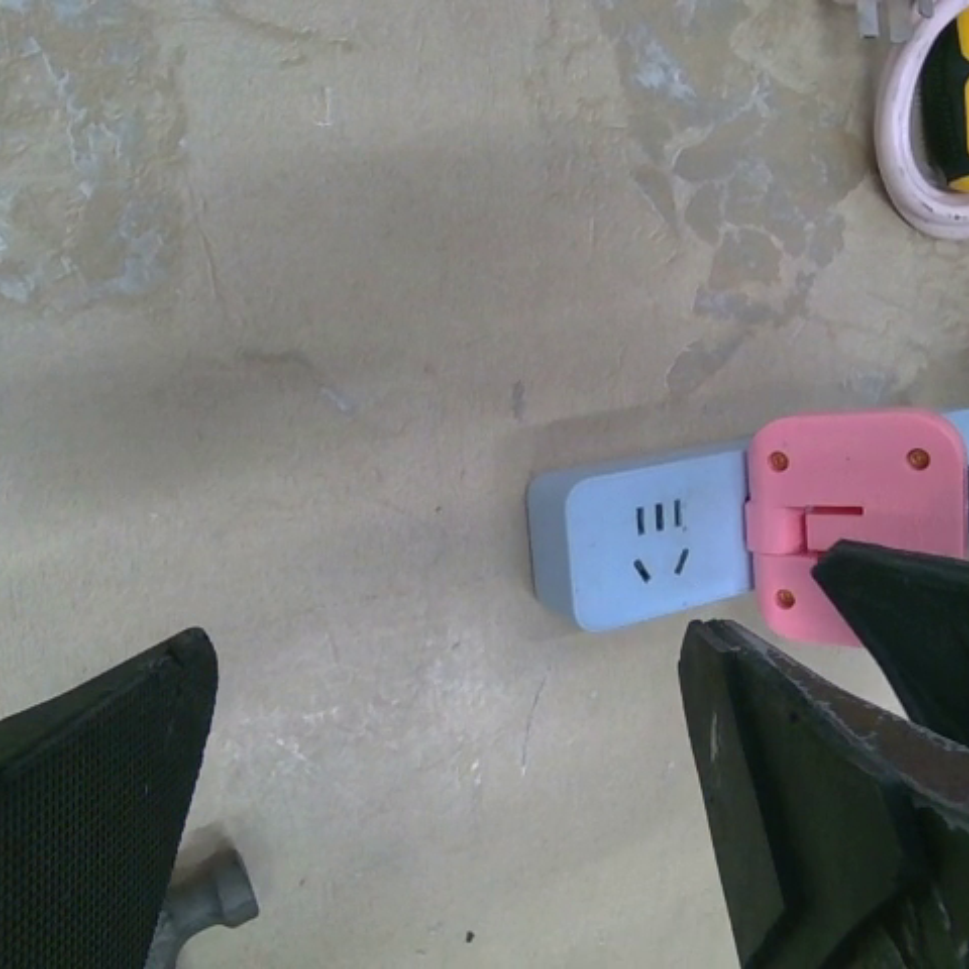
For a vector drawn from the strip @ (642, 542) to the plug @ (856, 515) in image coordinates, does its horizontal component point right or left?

Right

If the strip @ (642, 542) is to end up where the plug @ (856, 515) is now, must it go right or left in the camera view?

Right

